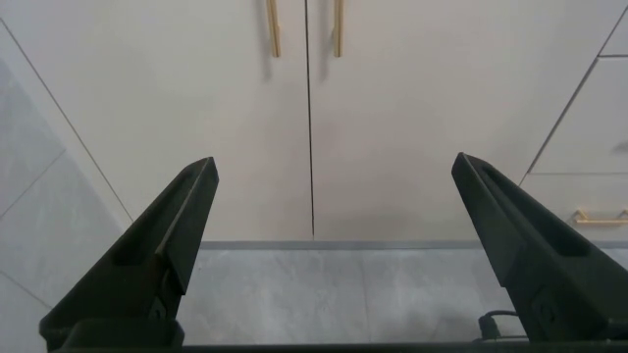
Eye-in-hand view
**Question:** What's farther from the viewpoint: the point at (455, 75) or the point at (440, 294)?
Options: the point at (440, 294) | the point at (455, 75)
**Answer:** the point at (440, 294)

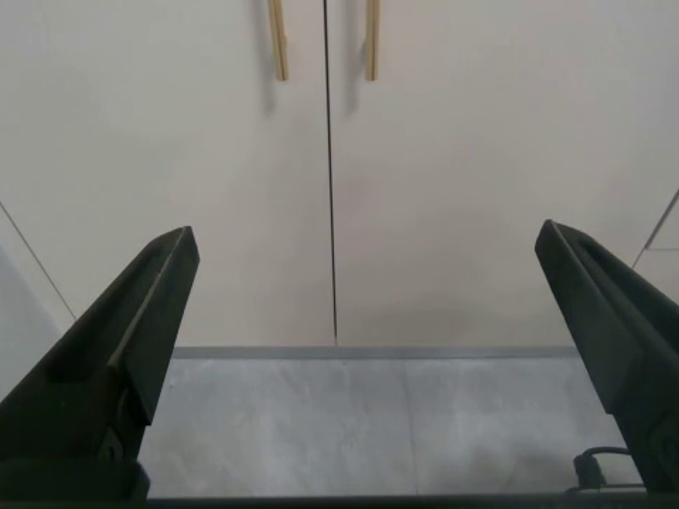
**Question:** What's farther from the viewpoint: the point at (545, 388) or the point at (565, 75)?
Options: the point at (545, 388) | the point at (565, 75)
**Answer:** the point at (545, 388)

